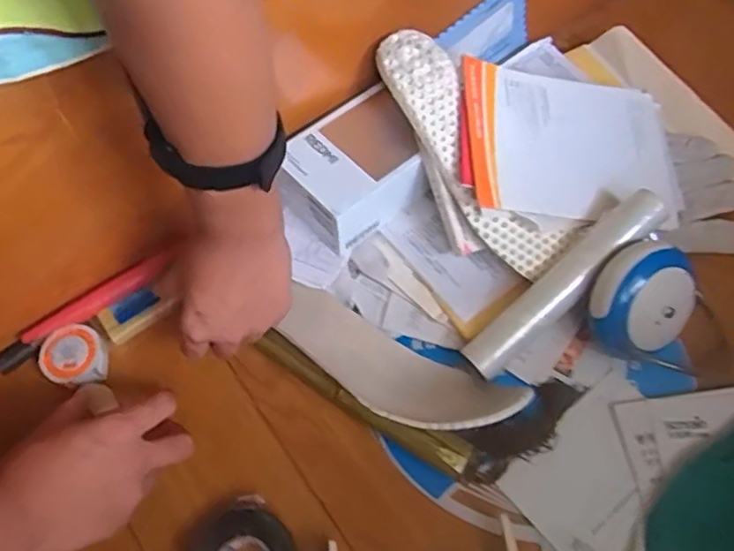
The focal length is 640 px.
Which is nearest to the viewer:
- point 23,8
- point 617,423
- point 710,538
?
point 23,8

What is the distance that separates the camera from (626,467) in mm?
488

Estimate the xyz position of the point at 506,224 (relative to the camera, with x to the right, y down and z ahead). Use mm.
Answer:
(117, -42, 533)

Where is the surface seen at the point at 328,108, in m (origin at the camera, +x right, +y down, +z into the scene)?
(-0.036, -0.159, 0.608)

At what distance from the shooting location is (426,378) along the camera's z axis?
1.770 ft

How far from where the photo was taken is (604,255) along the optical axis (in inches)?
20.03

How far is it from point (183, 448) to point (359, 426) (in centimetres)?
14.2

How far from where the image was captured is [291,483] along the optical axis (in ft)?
1.663

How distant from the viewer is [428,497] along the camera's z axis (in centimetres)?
49.7

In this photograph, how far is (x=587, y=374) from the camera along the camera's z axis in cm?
53.2

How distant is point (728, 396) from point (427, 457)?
0.817 ft

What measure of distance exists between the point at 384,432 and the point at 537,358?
0.144 metres

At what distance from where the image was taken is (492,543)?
1.547 ft

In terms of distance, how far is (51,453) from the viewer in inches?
15.62

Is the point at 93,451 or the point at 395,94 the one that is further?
the point at 395,94

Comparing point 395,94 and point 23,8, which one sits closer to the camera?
point 23,8

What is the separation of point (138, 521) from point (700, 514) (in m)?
0.420

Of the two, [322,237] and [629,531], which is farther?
[322,237]

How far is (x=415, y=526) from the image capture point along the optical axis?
1.594ft

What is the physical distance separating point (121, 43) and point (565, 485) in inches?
16.57

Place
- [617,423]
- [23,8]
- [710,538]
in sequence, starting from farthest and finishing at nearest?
1. [617,423]
2. [710,538]
3. [23,8]

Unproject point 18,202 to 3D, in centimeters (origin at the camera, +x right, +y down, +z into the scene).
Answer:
(-26.1, -5.5, 48.0)

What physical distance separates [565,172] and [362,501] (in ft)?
1.077
